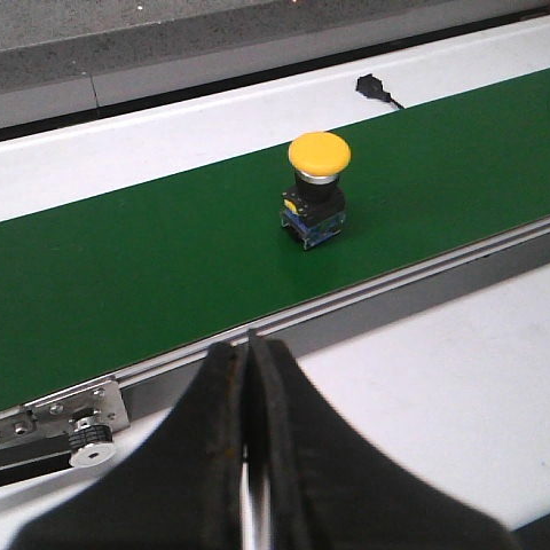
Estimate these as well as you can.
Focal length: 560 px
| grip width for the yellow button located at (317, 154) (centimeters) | 3.6 |
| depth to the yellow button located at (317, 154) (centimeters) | 33.7 |
